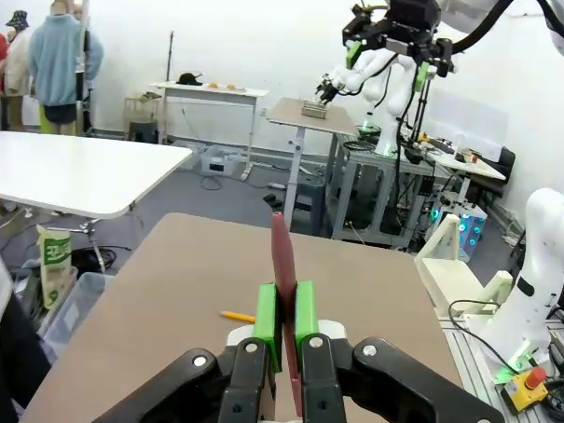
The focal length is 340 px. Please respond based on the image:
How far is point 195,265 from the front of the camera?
0.631 m

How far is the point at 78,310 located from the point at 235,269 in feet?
4.469

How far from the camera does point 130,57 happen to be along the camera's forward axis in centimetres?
358.3

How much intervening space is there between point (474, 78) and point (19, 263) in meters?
4.718

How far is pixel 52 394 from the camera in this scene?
1.045ft

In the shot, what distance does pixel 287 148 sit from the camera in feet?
13.147

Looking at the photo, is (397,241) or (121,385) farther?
(397,241)

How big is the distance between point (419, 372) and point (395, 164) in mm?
2327

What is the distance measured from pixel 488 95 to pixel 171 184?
375.3cm

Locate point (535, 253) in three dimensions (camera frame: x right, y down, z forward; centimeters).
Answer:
(53.7, 8.9, 57.2)

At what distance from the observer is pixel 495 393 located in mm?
555

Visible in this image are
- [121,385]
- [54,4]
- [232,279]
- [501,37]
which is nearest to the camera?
[121,385]

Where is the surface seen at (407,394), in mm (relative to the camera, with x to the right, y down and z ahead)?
(36, 52, 82)

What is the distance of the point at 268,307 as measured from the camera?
134 millimetres

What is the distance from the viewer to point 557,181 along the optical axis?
7.862 feet

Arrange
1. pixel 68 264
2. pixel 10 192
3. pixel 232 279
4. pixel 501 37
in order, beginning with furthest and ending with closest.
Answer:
pixel 501 37 > pixel 68 264 > pixel 10 192 > pixel 232 279

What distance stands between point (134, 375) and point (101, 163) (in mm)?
830

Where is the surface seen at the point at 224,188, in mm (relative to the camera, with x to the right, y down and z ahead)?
(-564, -223, 3275)

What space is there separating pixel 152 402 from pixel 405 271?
70.2 centimetres

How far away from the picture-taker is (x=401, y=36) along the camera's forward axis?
402 millimetres

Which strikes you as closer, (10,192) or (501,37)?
(10,192)

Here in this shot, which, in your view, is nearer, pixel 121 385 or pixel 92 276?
pixel 121 385

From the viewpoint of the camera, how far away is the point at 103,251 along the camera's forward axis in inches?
79.21
